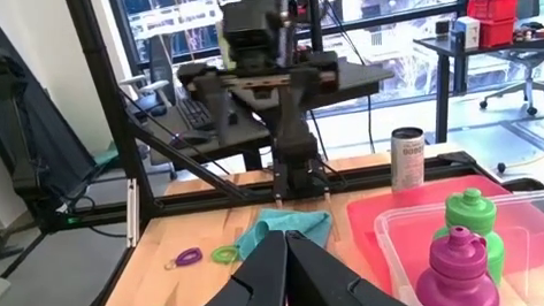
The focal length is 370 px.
Q1. Ignoring the half of the frame that the green bottle at (469, 208) is in, which half remains to look at, right or left?
A1. left

Q2. If a level laser beam moves upward across the image from its bottom, which of the green bottle at (469, 208) or the purple bottle at (457, 289) does it cross first?
A2. the purple bottle

Q3. If the green bottle at (469, 208) were slid right in the camera's view with the gripper held still, would the two get closer?
A3. no

Q4. With scissors working up from the picture's bottom, which of the green bottle at (469, 208) or the purple bottle at (457, 289) do they reach first?
A4. the purple bottle

